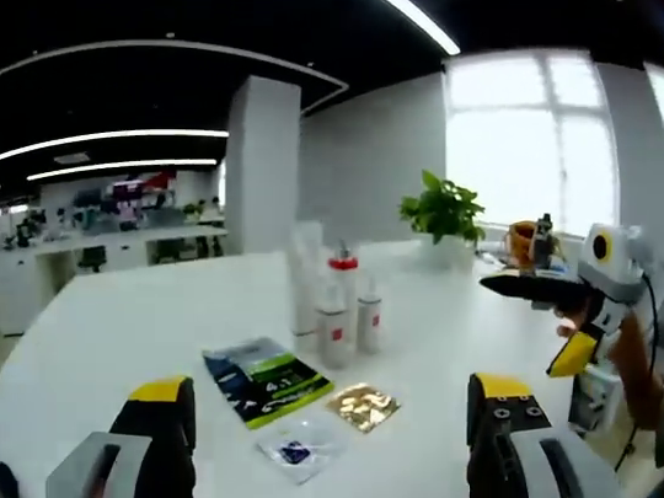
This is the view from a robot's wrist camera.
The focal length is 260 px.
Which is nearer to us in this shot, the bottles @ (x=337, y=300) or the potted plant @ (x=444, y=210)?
The bottles.
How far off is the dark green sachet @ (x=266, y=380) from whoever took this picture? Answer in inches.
11.2 in.
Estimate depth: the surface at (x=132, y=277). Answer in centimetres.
67.2 cm.
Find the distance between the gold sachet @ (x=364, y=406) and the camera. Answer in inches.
9.8 in.
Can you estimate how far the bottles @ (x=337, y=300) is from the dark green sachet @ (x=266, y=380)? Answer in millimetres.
135 mm.
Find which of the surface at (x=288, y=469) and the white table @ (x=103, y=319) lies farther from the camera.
The white table @ (x=103, y=319).
